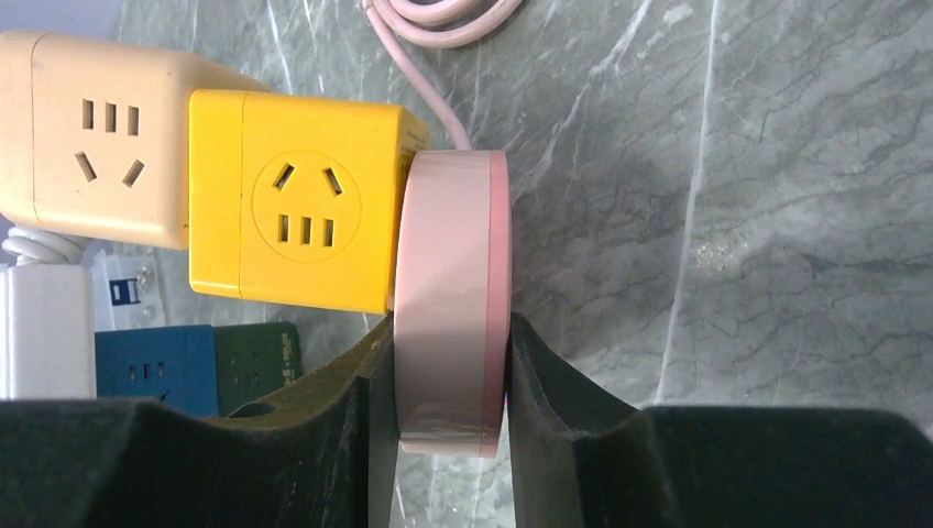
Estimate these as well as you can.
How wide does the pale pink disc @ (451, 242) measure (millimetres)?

Roughly 28 mm.

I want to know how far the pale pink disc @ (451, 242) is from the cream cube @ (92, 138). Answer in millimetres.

They're about 106 mm apart.

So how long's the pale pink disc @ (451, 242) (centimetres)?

8.5 cm.

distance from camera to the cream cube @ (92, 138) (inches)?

The cream cube @ (92, 138) sits about 5.2 in away.

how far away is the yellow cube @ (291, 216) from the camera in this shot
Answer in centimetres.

Maybe 12.9 cm.

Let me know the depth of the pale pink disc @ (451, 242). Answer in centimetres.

About 12.0 cm from the camera.

